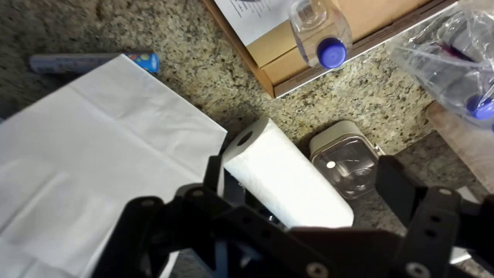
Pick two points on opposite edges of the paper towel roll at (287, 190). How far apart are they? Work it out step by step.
Real size ≈ 12.8 cm
Opposite edges: (268, 209), (314, 166)
Size in pixels = sqrt((314 - 268)^2 + (209 - 166)^2) = 63 px
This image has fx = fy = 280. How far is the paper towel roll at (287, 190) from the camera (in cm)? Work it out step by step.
Depth = focal length * real size / size in pixels = 280 * 12.8 / 63 = 56.9 cm
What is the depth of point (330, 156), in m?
0.58
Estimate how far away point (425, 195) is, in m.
0.12
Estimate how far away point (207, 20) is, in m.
0.49
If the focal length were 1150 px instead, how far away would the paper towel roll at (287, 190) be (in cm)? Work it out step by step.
Depth = focal length * real size / size in pixels = 1150 * 12.8 / 63 = 233.7 cm
